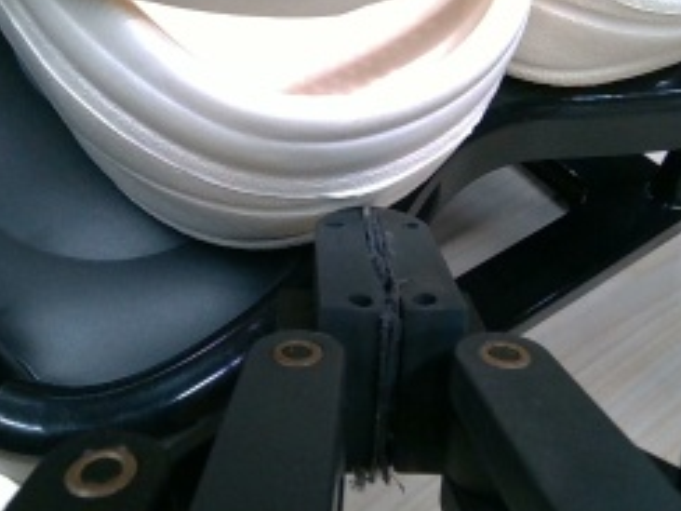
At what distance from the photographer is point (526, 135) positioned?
0.148m

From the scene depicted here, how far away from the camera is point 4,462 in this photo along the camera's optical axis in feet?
0.346

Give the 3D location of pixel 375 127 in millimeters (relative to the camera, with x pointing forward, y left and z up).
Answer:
(106, -6, 23)

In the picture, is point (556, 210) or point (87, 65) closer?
point (87, 65)

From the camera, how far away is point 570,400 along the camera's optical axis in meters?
0.062

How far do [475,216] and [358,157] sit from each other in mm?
174

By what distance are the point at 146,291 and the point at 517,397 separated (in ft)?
0.260

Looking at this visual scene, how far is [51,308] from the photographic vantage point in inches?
4.46

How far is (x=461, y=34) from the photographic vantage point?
0.110 meters

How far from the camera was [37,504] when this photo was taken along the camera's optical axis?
0.052m

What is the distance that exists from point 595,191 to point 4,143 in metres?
0.227

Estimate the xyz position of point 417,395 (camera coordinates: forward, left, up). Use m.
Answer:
(0.077, -0.009, -0.017)

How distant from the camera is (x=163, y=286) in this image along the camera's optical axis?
4.70 inches

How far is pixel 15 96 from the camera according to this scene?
12.5 centimetres

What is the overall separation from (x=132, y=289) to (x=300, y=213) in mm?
40

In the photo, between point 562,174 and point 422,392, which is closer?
point 422,392

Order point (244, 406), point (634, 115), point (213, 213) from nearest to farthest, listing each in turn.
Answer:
point (244, 406) → point (213, 213) → point (634, 115)

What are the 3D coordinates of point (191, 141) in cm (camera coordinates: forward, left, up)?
(10.0, 2.5, 1.9)

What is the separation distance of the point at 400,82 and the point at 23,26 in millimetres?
65

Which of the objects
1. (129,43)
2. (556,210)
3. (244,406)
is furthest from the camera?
(556,210)

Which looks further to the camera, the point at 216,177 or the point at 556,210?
the point at 556,210

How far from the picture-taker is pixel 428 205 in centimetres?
14.1
